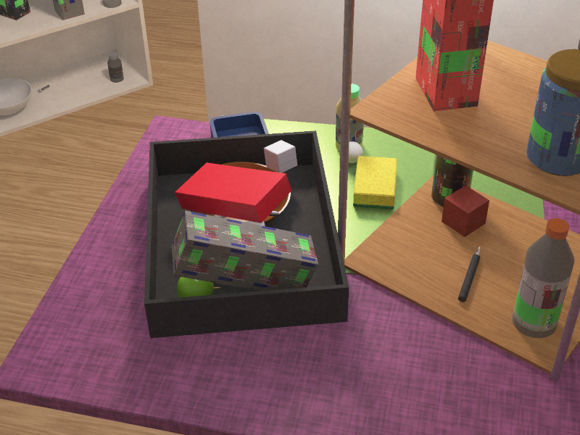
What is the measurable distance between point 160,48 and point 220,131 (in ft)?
5.248

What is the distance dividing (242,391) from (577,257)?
0.596m

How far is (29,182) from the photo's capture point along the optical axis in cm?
264.9

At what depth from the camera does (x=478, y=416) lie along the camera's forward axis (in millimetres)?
1224

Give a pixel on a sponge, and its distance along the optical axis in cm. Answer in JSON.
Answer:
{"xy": [375, 183], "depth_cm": 156.1}

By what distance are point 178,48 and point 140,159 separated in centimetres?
163.7

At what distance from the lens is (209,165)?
152.4 cm

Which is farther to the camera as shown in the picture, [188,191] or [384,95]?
[188,191]

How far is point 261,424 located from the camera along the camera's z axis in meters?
1.219

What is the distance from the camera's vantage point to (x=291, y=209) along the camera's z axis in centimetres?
155.3

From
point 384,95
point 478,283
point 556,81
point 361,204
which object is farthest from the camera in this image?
point 361,204

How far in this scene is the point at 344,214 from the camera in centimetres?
137.1

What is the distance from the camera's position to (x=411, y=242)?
4.856ft

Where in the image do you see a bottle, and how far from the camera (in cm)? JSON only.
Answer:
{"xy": [544, 282], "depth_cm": 124.4}

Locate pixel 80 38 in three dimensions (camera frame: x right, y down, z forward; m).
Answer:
(-0.732, -0.626, 3.095)

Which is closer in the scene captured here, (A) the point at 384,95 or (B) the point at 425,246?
(A) the point at 384,95

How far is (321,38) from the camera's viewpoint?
6.467 ft

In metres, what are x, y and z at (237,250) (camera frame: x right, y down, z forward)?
(-0.076, 0.048, 1.287)

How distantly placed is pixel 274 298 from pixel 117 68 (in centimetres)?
189.1
